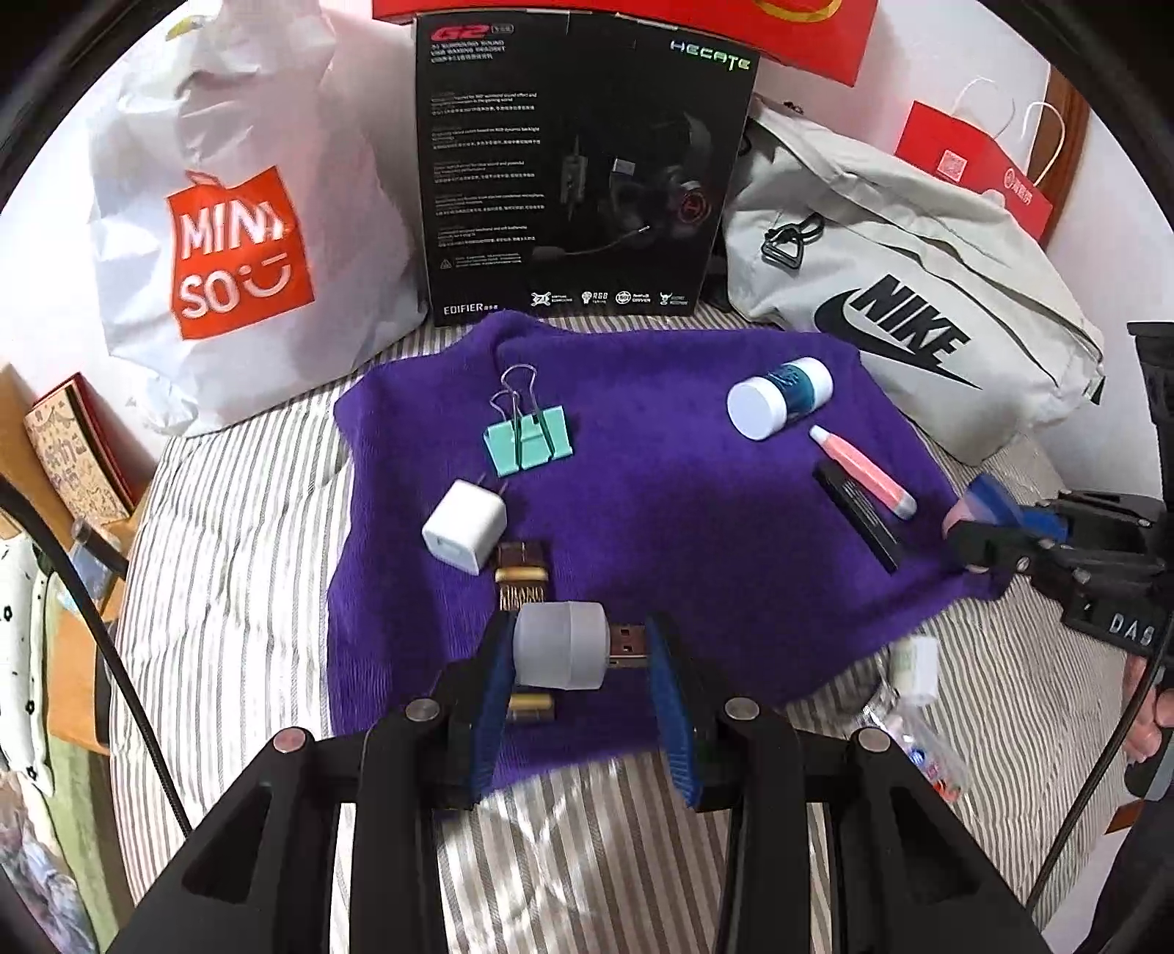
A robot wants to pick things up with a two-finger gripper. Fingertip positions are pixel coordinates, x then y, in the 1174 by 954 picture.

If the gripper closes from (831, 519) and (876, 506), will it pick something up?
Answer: Yes

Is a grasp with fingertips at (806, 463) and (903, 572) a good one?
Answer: Yes

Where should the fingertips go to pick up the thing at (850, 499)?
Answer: [[812, 460], [900, 576]]

